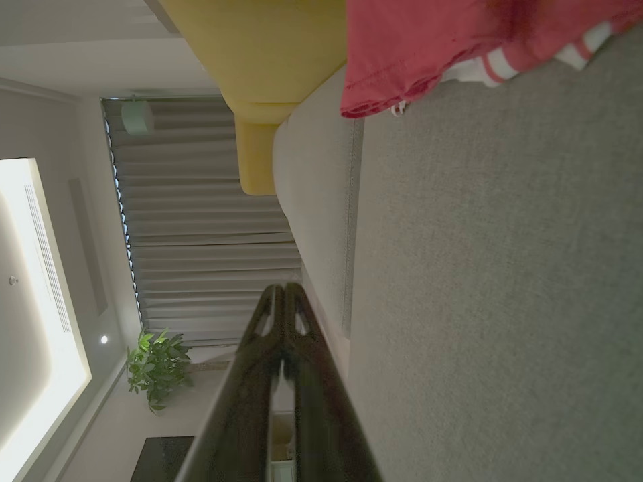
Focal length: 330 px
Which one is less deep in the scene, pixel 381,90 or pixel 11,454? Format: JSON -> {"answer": "pixel 381,90"}
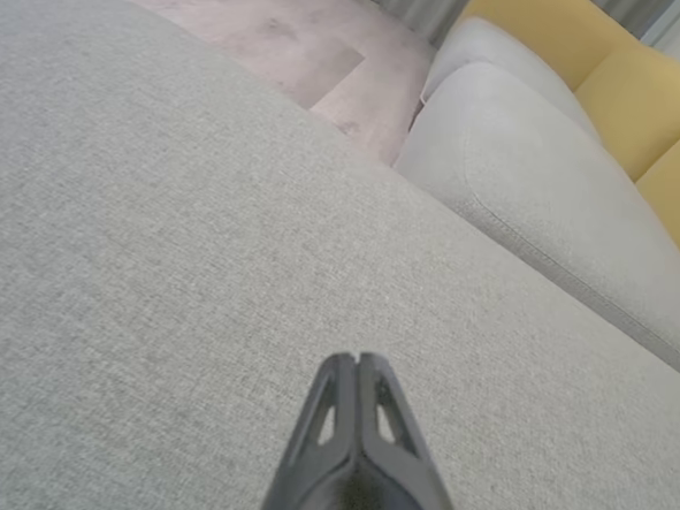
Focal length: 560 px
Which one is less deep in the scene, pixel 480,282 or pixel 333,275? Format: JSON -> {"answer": "pixel 333,275"}
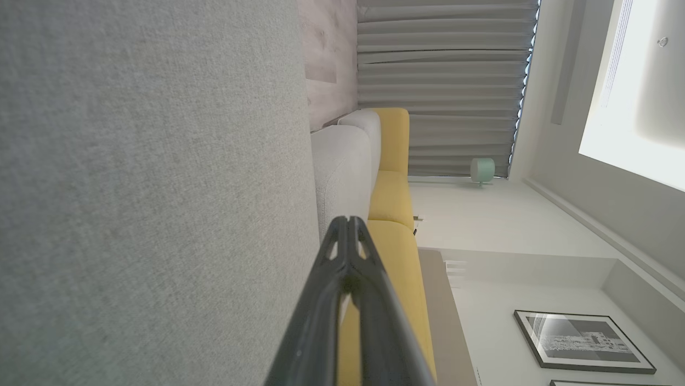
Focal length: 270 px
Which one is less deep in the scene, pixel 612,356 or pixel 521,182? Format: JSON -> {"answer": "pixel 612,356"}
